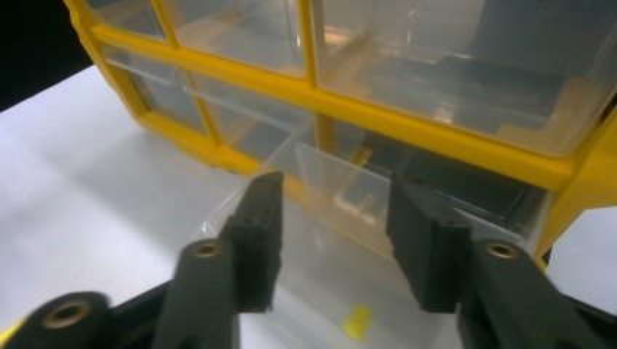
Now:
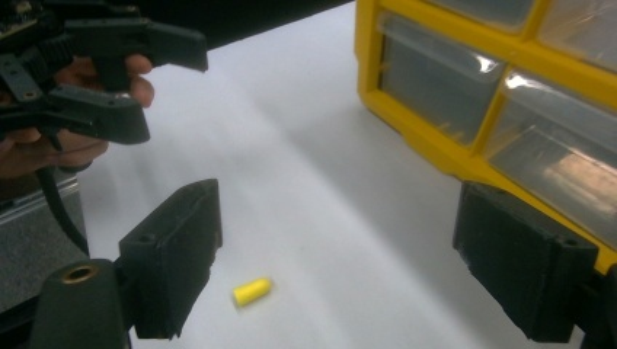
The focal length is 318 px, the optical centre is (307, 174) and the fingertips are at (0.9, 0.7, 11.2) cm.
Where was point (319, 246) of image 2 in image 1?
[93, 268]
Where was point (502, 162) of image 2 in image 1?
[243, 144]
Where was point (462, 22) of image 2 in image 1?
[142, 42]
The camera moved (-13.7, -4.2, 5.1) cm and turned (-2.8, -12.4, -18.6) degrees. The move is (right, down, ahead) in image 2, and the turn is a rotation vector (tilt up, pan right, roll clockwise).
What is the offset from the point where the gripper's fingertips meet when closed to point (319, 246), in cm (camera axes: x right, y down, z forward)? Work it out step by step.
In image 1: (93, 268)
Lens distortion: small
Without the rotation = (93, 268) rotated by (2.8, 12.4, 18.6) degrees = (168, 188)
Parallax in x = 168 - 319 = -151 px
Pixels from centre = 168 - 307 = -139 px
Depth = (focal length * move right - pixels from centre * move ahead) / parallax = (318 * (-13.7) - (-139) * 5.1) / (-151) = (-4356.6 - (-708.9)) / (-151) = -3647.7 / (-151) = 24.2 cm
Right of the camera = (x - centre x) * depth / focal length = (319 - 307) * 24.2 / 318 = 0.9 cm
Down from the camera = (y - centre y) * depth / focal length = (246 - 174) * 24.2 / 318 = 5.5 cm
Offset = (right, down, depth) - fingertips = (0.9, 5.5, 24.2) - (0.9, 0.7, 11.2) = (0.0, 4.8, 13.0) cm
Would closing now pinch that exact spot? no
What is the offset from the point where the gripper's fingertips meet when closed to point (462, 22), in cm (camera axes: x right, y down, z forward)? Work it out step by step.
In image 1: (142, 42)
Lens distortion: small
Without the rotation = (142, 42) rotated by (2.8, 12.4, 18.6) degrees = (267, 0)
Parallax in x = 267 - 462 = -195 px
Pixels from centre = 267 - 307 = -40 px
Depth = (focal length * move right - pixels from centre * move ahead) / parallax = (318 * (-13.7) - (-40) * 5.1) / (-195) = (-4356.6 - (-204)) / (-195) = -4152.6 / (-195) = 21.3 cm
Right of the camera = (x - centre x) * depth / focal length = (462 - 307) * 21.3 / 318 = 10.4 cm
Down from the camera = (y - centre y) * depth / focal length = (22 - 174) * 21.3 / 318 = -10.2 cm
Offset = (right, down, depth) - fingertips = (10.4, -10.2, 21.3) - (0.9, 0.7, 11.2) = (9.5, -10.9, 10.1) cm
Would closing now pinch that exact spot? no
